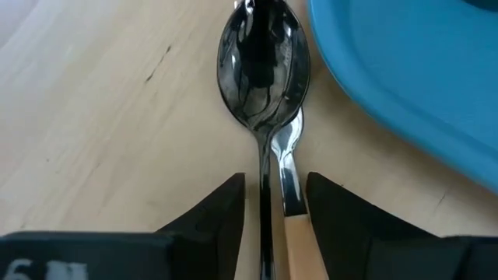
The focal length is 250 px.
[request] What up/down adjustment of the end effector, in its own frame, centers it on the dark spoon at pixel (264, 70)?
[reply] Up 4.8 cm
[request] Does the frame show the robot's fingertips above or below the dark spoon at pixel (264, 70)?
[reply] Below
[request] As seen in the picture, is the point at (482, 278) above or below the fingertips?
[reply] Below
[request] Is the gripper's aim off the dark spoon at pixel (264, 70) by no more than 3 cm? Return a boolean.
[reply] False
